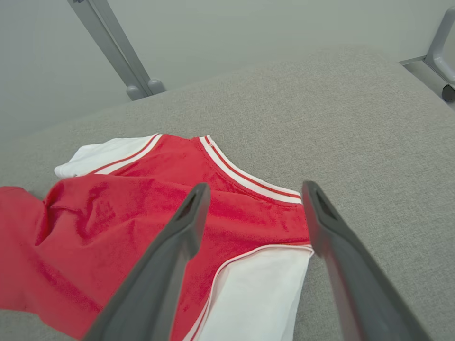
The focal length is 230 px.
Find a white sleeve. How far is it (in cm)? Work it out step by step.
Pixel: (104, 157)
Edges: (54, 169), (153, 146)
Apparent size = sqrt((153 - 54)^2 + (169 - 146)^2) = 102 px
Physical size: about 12.9 cm
Depth = focal length * physical size / apparent size = 230 * 12.9 / 102 = 29.1 cm
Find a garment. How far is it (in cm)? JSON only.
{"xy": [48, 254], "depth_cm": 22.8}
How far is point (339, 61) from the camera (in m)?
0.406
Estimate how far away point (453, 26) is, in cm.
81.6
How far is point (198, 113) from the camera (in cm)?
36.7
